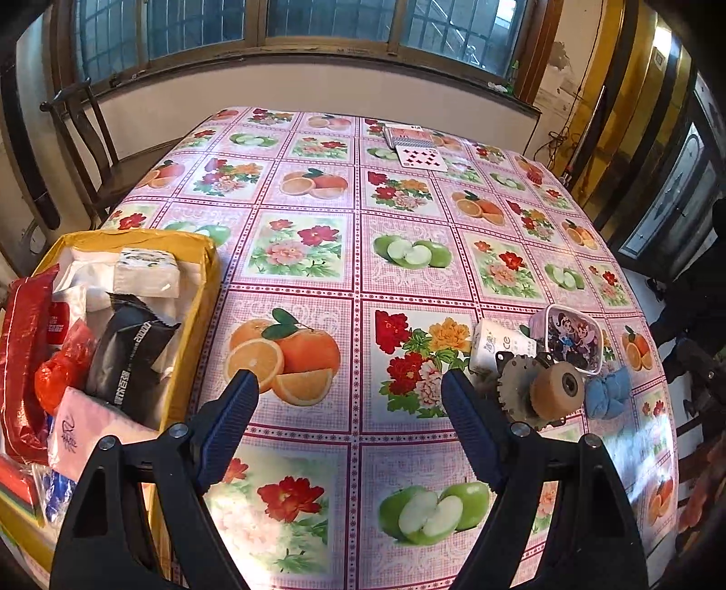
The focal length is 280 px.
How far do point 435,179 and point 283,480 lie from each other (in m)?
0.44

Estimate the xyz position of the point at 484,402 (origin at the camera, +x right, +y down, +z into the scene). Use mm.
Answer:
(47, 36, 84)

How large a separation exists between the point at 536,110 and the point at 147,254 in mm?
1589

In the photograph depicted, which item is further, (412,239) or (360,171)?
(360,171)

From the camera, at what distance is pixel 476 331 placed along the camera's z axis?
232 mm

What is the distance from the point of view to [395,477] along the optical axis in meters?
0.16

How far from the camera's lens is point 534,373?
164 millimetres

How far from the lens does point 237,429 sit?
0.285 ft

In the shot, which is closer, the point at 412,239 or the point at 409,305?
the point at 409,305

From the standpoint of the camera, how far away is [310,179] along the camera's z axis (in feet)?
1.18

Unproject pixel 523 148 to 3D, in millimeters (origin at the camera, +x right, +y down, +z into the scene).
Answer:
(926, -791, 1113)

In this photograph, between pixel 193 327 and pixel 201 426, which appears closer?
pixel 201 426

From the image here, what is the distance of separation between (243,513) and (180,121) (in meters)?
1.53

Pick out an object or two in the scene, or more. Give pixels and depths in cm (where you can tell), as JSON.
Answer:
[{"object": "yellow box", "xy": [202, 290], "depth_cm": 18.3}, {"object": "red bag", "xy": [22, 344]}, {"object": "pink tissue pack", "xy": [86, 430]}, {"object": "black pack", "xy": [124, 354], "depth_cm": 13.4}, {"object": "wooden chair", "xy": [91, 150]}]

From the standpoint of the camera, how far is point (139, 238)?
0.702 ft

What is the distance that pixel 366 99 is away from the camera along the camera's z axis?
100.2 centimetres

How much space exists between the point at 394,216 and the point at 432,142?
10.37 inches

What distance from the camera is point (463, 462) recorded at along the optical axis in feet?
0.56
